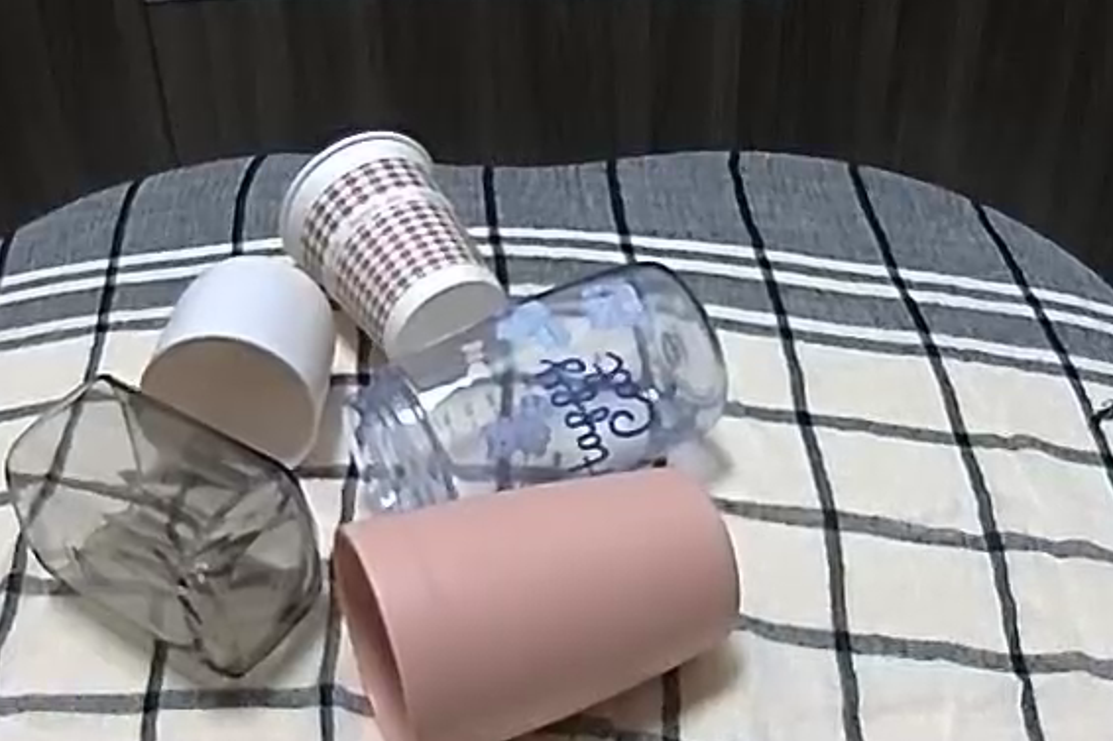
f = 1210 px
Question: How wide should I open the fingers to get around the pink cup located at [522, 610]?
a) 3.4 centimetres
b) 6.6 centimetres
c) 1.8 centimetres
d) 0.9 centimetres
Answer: b) 6.6 centimetres

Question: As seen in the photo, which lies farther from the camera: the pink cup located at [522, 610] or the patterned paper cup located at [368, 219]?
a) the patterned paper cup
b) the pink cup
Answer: a) the patterned paper cup

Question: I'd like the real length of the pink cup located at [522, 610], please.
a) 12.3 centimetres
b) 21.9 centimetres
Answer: a) 12.3 centimetres

